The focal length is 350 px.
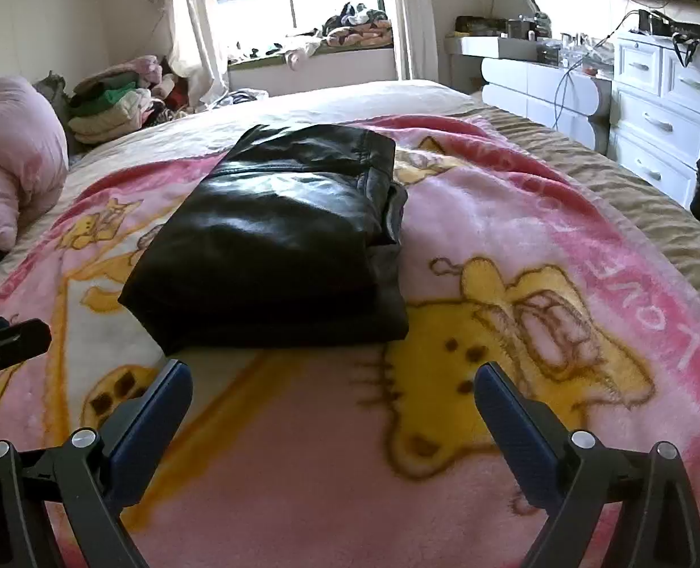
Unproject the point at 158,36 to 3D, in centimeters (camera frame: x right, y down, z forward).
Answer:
(-151.1, -197.4, 195.5)

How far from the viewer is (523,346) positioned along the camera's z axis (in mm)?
224

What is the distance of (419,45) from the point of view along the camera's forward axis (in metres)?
2.224

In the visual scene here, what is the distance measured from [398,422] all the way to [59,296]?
0.455m

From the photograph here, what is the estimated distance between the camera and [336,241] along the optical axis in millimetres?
196

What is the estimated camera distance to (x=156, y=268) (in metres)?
0.228

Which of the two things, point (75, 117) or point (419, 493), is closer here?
point (419, 493)

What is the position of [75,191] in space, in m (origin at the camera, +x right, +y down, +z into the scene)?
(-0.887, -0.291, 0.847)

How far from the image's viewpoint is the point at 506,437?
0.085m

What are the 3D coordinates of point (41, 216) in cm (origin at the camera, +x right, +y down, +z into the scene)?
(-93.7, -19.4, 73.7)

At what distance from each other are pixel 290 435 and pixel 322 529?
0.064 meters

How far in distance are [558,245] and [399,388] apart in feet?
0.762

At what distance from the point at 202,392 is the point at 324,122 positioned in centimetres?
83.8

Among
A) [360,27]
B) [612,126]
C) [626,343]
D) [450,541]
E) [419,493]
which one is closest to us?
[450,541]

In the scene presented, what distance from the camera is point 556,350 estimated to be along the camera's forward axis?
0.687ft

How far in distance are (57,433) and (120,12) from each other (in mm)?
3366

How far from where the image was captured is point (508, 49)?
63.30 inches

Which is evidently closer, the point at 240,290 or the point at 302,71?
the point at 240,290

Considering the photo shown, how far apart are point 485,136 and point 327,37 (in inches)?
97.10

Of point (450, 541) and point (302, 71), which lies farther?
point (302, 71)

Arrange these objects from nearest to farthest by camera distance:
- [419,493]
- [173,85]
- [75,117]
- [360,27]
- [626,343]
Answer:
[419,493]
[626,343]
[75,117]
[173,85]
[360,27]

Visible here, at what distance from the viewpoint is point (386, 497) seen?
0.155 meters

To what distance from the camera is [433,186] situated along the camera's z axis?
0.440 meters
